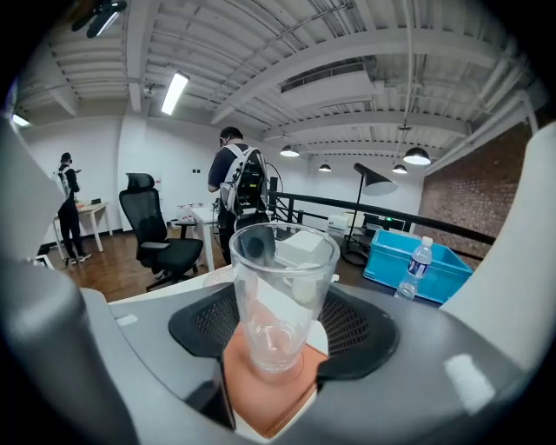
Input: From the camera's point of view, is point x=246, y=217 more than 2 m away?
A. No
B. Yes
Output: A
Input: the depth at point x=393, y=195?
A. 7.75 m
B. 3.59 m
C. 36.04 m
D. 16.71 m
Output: B
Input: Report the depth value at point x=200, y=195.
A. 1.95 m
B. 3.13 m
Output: B
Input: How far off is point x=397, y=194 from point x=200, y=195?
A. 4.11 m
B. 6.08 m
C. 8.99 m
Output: B
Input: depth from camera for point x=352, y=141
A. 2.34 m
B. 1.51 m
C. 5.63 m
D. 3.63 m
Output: D
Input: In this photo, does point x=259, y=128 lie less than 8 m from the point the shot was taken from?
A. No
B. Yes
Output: B
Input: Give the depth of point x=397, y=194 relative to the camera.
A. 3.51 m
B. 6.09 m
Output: A
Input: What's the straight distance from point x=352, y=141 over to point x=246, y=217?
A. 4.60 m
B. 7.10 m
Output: A
